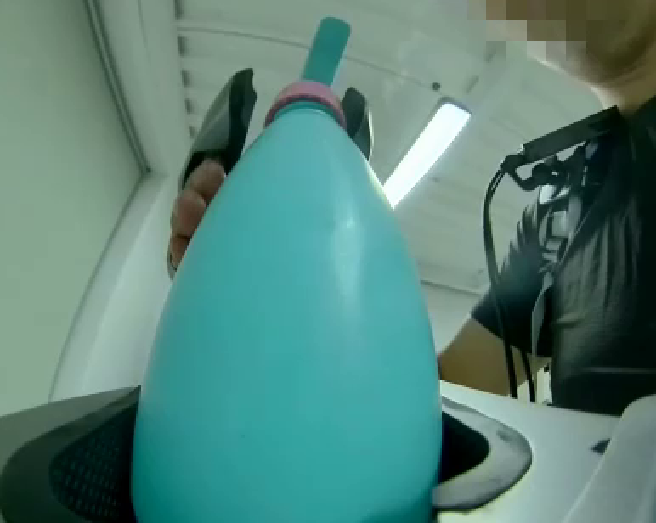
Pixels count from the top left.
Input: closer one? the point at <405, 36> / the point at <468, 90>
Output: point at <405, 36>
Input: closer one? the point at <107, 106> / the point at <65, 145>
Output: point at <65, 145>
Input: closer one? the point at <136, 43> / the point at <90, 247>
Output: point at <136, 43>
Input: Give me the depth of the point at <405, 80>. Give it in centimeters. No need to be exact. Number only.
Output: 144
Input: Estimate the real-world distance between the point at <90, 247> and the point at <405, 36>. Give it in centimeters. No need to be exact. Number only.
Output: 233
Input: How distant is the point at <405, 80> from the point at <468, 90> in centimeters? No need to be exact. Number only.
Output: 42
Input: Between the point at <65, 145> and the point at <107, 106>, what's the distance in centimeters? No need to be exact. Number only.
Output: 42
